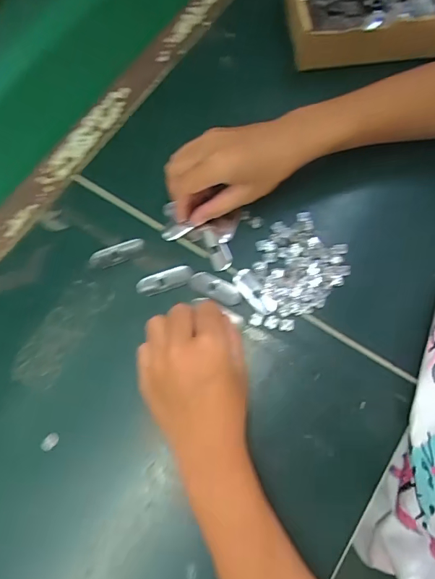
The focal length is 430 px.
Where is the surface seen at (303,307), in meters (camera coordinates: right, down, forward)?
(0.079, 0.017, 0.400)

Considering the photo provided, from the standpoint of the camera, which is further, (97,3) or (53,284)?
(97,3)

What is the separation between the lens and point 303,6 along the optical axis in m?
0.533

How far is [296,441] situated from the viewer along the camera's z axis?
1.198 feet

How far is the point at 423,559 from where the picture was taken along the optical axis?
0.384m

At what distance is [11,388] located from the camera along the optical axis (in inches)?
15.62

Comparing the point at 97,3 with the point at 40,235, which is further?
the point at 97,3

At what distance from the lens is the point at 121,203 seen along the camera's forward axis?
1.447 ft

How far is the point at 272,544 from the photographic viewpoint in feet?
0.999

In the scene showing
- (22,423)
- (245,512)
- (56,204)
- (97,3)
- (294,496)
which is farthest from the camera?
(97,3)

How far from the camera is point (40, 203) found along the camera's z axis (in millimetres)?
448

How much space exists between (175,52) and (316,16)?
0.559 feet

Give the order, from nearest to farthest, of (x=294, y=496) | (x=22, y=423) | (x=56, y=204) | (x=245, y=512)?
(x=245, y=512), (x=294, y=496), (x=22, y=423), (x=56, y=204)

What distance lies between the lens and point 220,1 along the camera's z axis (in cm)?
55.4

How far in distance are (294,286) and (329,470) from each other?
0.161 m

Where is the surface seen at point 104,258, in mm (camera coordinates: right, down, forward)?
(-109, -30, 416)

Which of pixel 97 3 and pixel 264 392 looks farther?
pixel 97 3

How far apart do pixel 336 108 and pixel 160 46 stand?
0.240 metres

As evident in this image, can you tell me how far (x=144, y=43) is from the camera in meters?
1.209

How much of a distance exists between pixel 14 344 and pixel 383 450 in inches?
13.39

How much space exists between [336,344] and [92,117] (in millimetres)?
356

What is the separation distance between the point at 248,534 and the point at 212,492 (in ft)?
0.124

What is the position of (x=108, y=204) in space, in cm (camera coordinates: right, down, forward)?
(-11.2, -8.7, 44.4)
